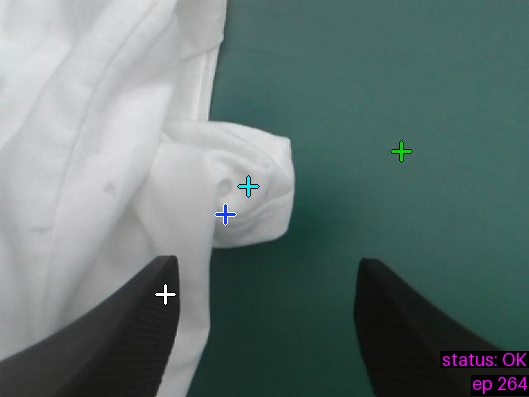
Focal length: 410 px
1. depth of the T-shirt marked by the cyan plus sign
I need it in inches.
5.7in
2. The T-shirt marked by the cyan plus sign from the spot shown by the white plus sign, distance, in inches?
2.0in
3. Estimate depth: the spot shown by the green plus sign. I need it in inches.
6.6in
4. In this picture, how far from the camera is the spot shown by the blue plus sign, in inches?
5.7in
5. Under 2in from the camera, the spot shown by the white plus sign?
Nope
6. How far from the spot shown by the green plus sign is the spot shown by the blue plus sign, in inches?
3.0in
